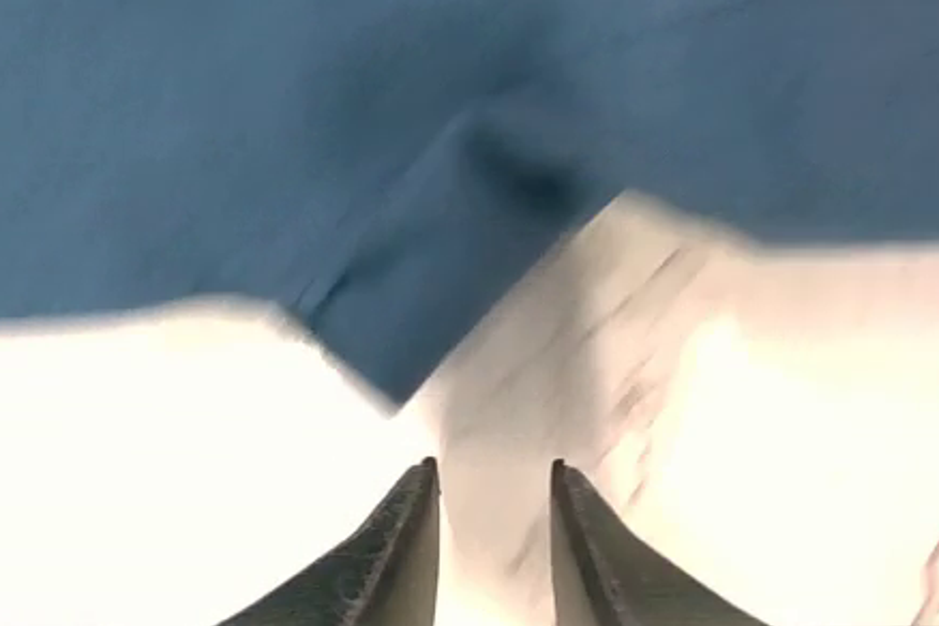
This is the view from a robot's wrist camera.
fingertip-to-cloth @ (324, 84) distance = 7.9 centimetres.
